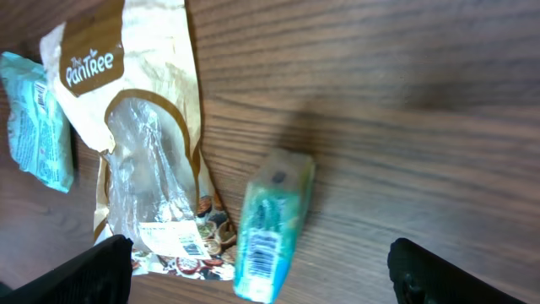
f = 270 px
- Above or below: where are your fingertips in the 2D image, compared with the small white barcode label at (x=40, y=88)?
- below
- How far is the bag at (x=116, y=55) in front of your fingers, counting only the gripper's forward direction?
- 11.2 cm
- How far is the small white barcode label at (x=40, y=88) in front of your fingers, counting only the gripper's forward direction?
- 17.4 cm
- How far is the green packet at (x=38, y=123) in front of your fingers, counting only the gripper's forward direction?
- 17.7 cm
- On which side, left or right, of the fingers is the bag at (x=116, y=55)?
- left
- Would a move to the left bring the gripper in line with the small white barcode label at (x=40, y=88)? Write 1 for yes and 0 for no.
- 1
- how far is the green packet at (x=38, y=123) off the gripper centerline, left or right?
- 22.4 cm to the left
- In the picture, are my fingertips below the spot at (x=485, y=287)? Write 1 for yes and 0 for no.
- 0
